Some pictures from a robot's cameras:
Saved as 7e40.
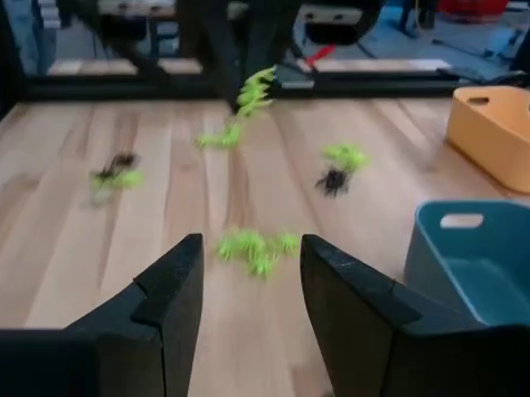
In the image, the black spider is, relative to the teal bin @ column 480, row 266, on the left.
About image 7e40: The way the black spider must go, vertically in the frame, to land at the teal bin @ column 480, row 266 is down.
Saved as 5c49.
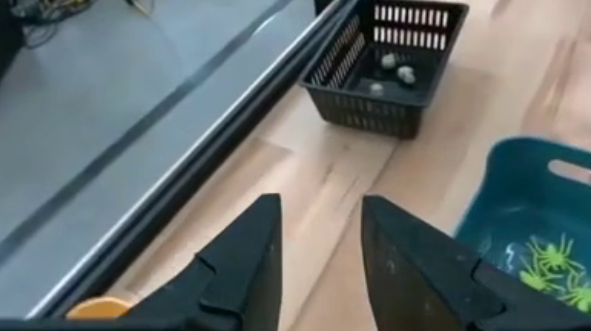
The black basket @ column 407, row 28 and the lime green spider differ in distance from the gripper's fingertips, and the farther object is the black basket.
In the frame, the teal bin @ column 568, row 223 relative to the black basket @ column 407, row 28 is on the right.
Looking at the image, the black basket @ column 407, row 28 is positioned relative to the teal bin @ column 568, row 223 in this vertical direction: up.
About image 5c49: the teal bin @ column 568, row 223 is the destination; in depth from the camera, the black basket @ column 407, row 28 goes closer
